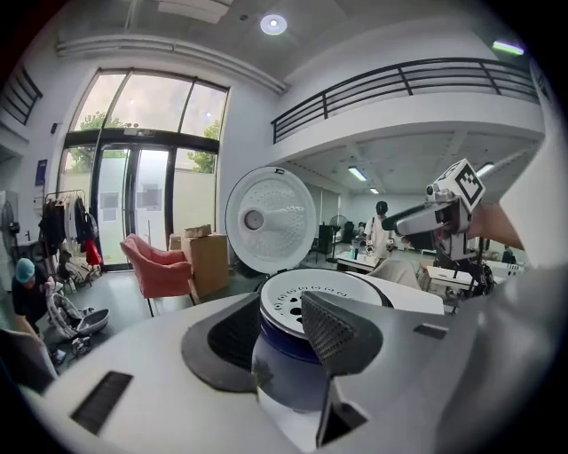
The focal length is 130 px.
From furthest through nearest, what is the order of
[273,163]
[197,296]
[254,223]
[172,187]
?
[273,163] > [172,187] > [197,296] > [254,223]

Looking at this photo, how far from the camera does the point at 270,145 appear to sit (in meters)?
2.915

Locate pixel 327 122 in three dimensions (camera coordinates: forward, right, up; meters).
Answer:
(1.771, 0.766, 1.682)

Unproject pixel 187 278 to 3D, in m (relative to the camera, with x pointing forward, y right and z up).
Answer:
(1.161, -0.948, -0.535)

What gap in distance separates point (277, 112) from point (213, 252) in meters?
3.716

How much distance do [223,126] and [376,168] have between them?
12.565ft

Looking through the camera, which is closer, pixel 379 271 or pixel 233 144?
pixel 379 271

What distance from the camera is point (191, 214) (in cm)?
235.5

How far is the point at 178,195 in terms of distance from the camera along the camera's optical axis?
215.4 centimetres

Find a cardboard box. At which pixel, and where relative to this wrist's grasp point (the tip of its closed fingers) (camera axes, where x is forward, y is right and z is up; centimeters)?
(209, 259), offset (142.4, -89.9, -35.5)

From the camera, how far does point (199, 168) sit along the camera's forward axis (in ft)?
7.681

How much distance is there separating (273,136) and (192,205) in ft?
8.180

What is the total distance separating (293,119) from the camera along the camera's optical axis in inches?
98.33

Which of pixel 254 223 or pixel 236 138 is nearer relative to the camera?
pixel 254 223

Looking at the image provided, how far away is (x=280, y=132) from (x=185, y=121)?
2133mm

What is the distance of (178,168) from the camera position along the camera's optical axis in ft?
6.819

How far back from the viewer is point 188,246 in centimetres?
134.4

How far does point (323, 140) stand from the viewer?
1.890 meters
